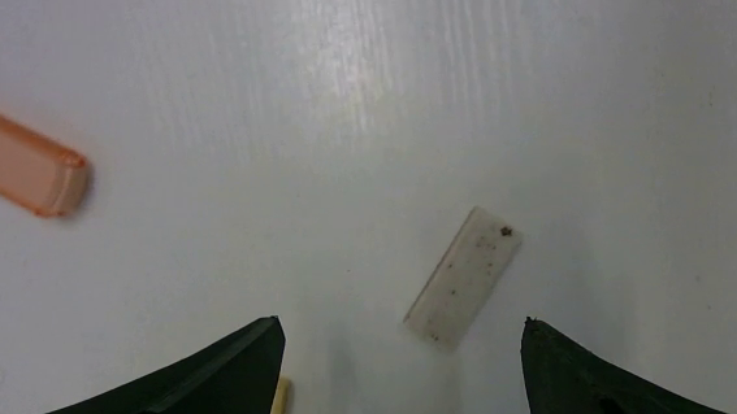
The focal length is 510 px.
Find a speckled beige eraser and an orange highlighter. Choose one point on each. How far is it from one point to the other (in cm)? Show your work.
Speckled beige eraser: pixel (462, 278), depth ≈ 19.8 cm
Orange highlighter: pixel (39, 179), depth ≈ 18.3 cm
Difference across the image ≈ 15.9 cm
Depth difference = 19.8 − 18.3 = 1.5 cm
Total distance = √(difference across the image² + depth difference²) = √(15.9² + 1.5²) = 16.0 cm
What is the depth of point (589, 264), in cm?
19.8
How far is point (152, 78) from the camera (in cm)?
18.6
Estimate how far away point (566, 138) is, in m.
0.189
